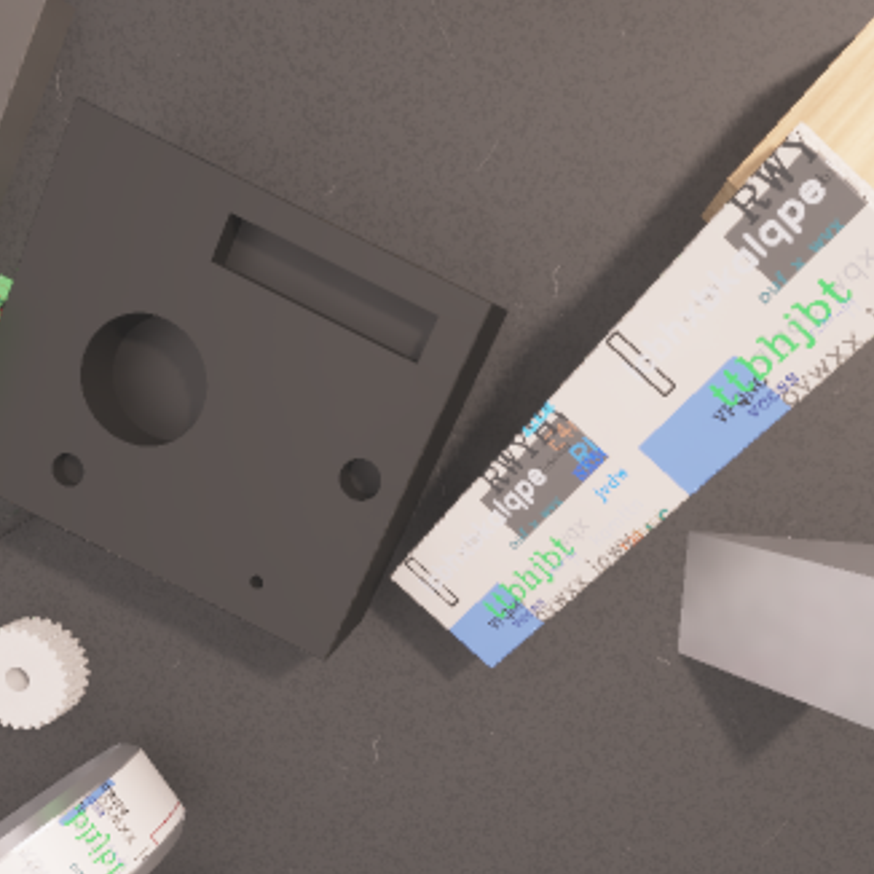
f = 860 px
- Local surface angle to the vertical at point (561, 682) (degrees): 90
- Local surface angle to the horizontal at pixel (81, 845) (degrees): 60
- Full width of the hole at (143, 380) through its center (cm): 4
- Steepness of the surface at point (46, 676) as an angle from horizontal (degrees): 1
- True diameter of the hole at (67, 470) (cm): 1
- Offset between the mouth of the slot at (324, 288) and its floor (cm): 1
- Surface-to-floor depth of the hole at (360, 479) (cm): 1
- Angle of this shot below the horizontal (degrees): 78
